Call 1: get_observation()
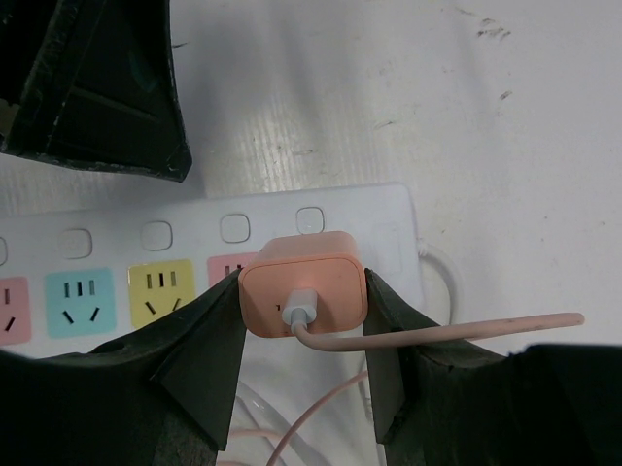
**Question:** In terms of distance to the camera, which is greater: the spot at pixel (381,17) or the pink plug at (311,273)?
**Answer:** the spot at pixel (381,17)

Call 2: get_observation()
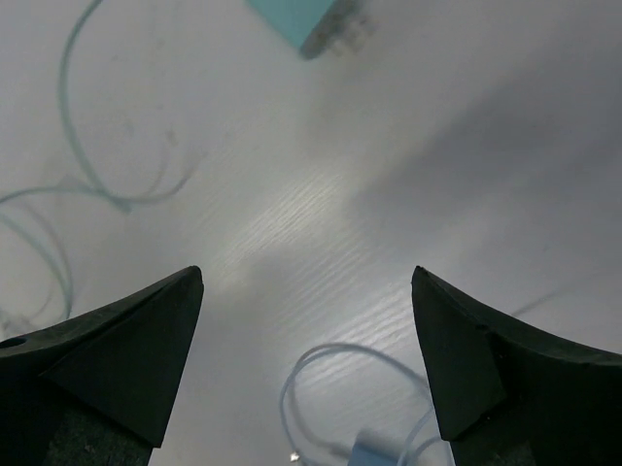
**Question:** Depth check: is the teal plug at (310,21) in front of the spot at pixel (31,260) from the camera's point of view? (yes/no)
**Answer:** yes

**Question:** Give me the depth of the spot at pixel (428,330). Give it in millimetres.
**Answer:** 126 mm

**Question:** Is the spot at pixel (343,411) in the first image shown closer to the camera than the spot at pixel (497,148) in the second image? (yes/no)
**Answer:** no

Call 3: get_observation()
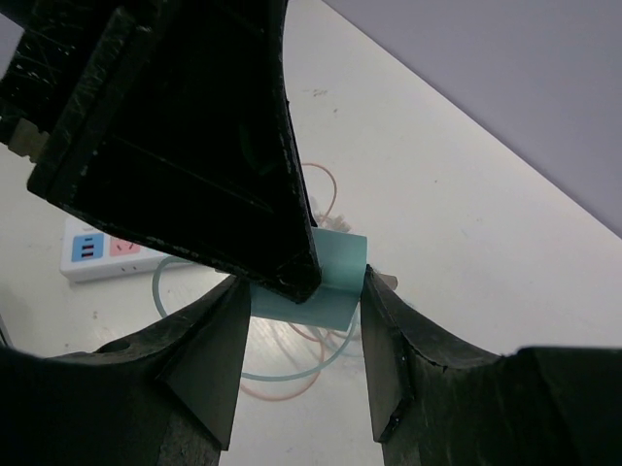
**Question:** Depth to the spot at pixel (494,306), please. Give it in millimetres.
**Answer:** 470 mm

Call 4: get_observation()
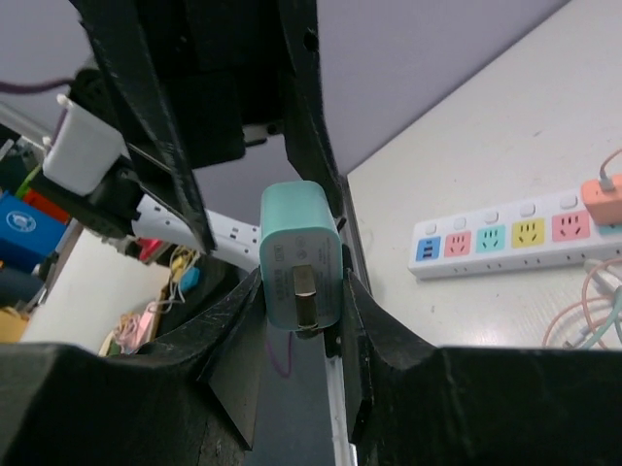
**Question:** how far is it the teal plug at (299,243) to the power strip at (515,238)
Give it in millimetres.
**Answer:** 383 mm

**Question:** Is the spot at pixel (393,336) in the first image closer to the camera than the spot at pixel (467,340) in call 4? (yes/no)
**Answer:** yes

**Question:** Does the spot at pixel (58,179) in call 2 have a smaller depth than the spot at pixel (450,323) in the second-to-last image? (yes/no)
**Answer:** yes

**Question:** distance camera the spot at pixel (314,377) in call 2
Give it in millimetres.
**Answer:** 266 mm

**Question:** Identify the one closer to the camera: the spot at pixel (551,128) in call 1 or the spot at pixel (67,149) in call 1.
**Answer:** the spot at pixel (67,149) in call 1

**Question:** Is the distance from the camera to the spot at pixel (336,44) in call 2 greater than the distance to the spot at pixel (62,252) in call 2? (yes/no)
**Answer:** no

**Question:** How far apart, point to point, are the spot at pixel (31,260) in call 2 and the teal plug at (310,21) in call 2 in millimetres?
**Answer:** 310 mm

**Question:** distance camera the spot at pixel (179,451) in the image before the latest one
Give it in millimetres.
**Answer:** 77 mm

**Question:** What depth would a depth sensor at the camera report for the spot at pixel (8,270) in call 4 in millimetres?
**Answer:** 2433 mm

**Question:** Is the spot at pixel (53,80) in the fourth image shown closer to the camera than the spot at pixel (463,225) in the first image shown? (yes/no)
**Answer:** no

